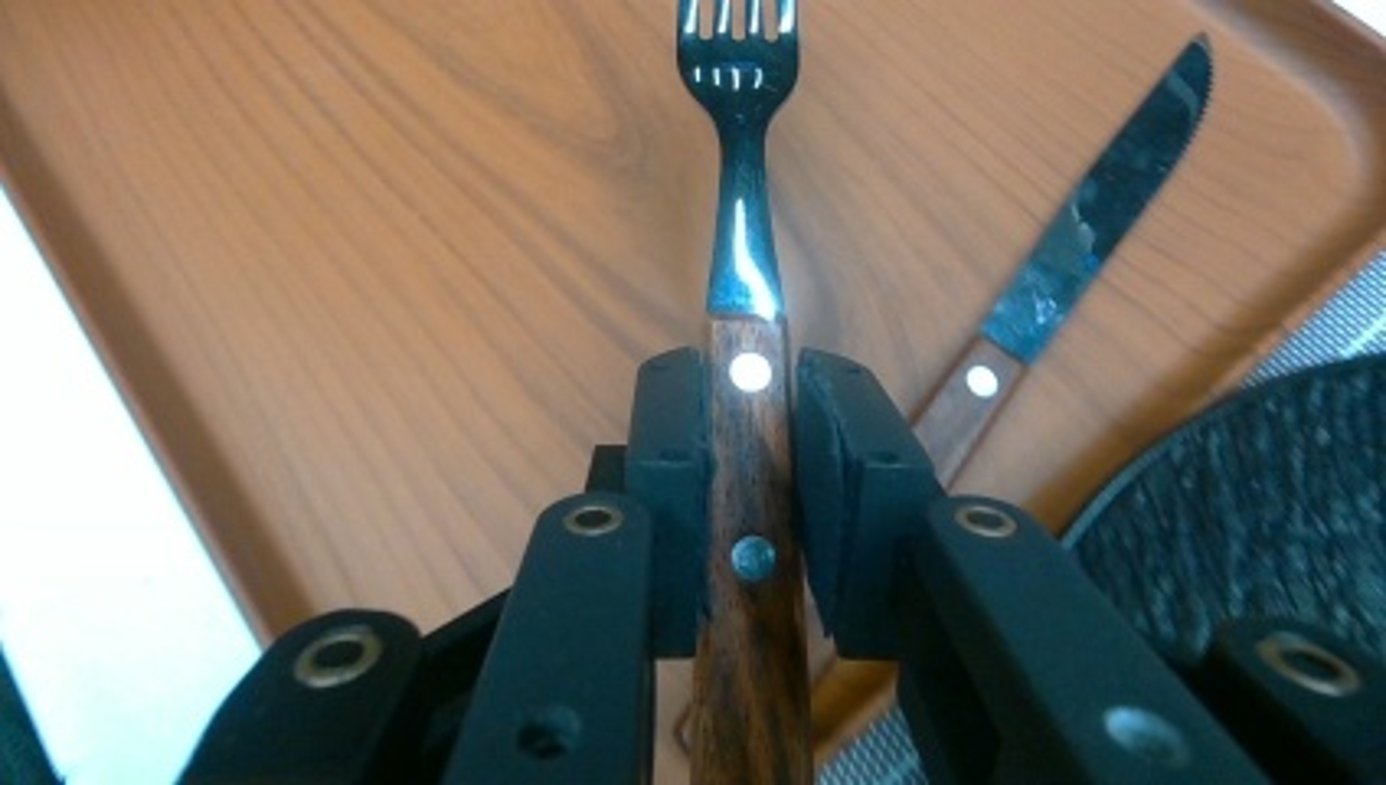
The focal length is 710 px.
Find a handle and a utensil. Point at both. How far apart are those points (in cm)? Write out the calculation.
Handle: at (746, 665), depth: about 8.6 cm
Utensil: at (1109, 197), depth: about 15.8 cm
Gap across the image: about 11.6 cm
Depth gap = 15.8 - 8.6 = 7.2 cm
Straight-line distance = sqrt(gap across the image^2 + depth gap^2) = sqrt(11.6^2 + 7.2^2) = 13.7 cm
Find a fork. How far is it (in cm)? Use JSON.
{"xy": [737, 60], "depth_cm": 12.3}
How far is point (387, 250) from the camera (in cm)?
16.5
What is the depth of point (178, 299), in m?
0.162
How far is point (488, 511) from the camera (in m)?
0.145
